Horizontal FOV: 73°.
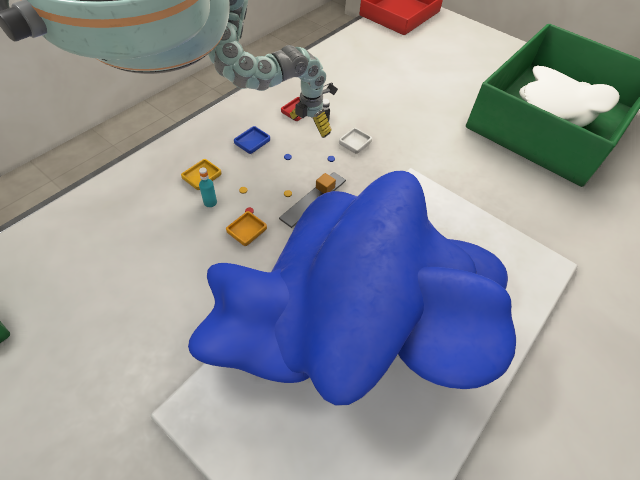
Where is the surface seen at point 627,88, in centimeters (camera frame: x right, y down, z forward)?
(126.1, -62.1, 178.8)

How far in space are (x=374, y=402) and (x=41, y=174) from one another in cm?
238.5

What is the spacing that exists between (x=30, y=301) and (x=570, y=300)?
152.7 centimetres

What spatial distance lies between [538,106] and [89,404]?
1.701 metres

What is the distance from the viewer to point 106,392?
106.0 cm

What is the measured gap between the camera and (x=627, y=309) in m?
1.269

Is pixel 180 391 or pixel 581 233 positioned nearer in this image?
pixel 180 391

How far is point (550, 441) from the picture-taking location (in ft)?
3.425

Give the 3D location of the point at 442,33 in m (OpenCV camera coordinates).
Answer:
(0.600, -1.012, 2.137)

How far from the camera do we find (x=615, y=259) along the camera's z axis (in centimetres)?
137.4

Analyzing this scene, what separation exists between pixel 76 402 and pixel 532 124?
63.87 inches

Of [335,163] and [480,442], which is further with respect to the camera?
[335,163]

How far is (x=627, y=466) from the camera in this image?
40.14 inches

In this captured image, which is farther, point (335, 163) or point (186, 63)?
point (335, 163)

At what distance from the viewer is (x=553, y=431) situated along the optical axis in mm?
1058

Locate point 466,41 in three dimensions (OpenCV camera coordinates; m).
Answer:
(0.707, -0.958, 2.104)

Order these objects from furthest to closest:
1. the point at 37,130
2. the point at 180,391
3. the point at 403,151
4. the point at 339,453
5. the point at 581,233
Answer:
the point at 37,130, the point at 403,151, the point at 581,233, the point at 180,391, the point at 339,453

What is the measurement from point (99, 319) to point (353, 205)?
2.453 feet

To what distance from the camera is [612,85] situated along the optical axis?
5.960ft

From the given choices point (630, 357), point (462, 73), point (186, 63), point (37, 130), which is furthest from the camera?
point (37, 130)

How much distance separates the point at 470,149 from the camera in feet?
5.400

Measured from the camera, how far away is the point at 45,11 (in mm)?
513

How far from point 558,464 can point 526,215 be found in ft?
2.514
